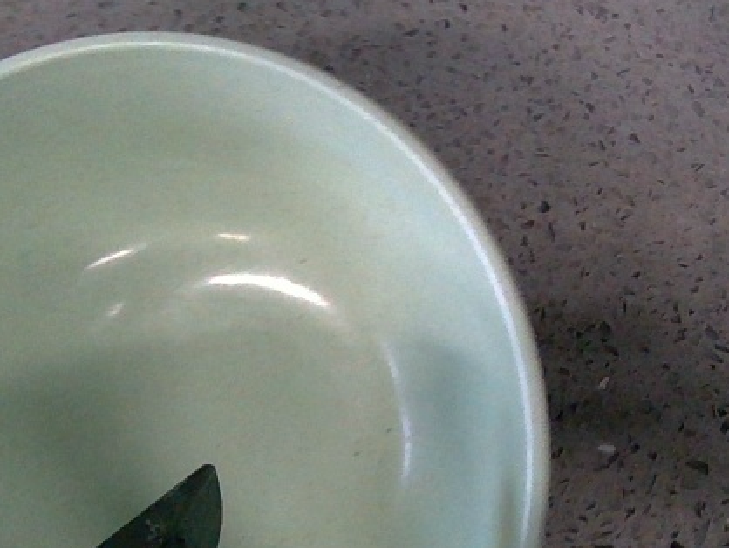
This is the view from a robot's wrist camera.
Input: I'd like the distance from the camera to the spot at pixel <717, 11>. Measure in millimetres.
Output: 150
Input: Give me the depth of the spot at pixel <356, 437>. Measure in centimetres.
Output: 13.7
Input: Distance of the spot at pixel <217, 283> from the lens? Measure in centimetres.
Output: 14.7
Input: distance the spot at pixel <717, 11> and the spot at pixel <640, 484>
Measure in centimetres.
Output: 10.4
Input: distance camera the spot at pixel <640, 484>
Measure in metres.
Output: 0.128
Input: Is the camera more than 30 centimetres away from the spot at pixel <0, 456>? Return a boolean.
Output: False
